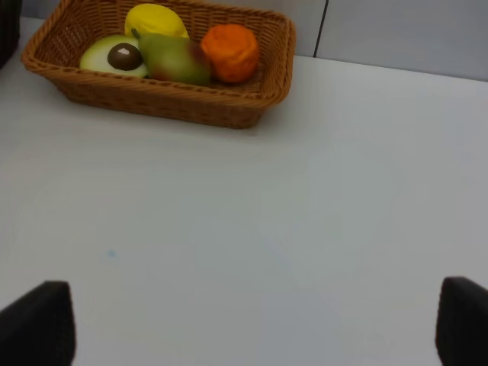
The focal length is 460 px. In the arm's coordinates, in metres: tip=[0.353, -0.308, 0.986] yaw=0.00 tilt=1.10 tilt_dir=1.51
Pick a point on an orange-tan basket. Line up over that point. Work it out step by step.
Orange-tan basket: at (229, 107)
Where the gripper would land: below the image
Error right in the image ≈ 0.007 m
Error up in the image ≈ 0.328 m
Image right, in the arm's axes = (cos(yaw), sin(yaw)) = (cos(0.00), sin(0.00)) = (1.000, 0.000)
Image up, in the arm's axes = (-sin(yaw), cos(yaw)) = (0.000, 1.000)
Move = error right × image right + error up × image up = 0.007 × (1.000, 0.000) + 0.328 × (0.000, 1.000) = (0.007, 0.328) m
New position = tip + move = (0.353, -0.308) + (0.007, 0.328) = (0.360, 0.020) m
Distance to move = √(0.007² + 0.328²) = 0.328 m
Lined up before the move (within 0.02 m)? 0.328 ≥ 0.02, so no
